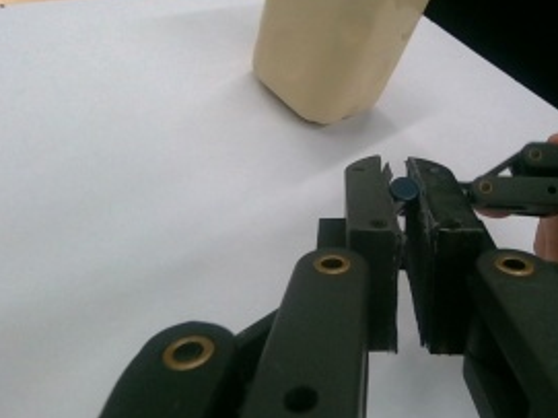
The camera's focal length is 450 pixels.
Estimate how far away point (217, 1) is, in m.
0.387
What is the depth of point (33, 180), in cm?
21.8
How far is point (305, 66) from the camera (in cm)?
28.8
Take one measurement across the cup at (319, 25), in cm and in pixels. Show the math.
True size ≈ 9.8 cm
Opposite edges: (261, 12), (405, 46)
Size in pixels = √((405 - 261)² + (46 - 12)²) = 148 px
